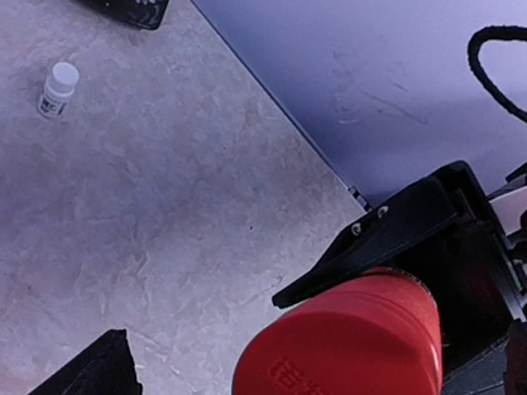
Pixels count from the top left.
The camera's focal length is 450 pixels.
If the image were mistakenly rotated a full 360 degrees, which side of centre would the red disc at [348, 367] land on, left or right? right
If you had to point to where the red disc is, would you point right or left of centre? right
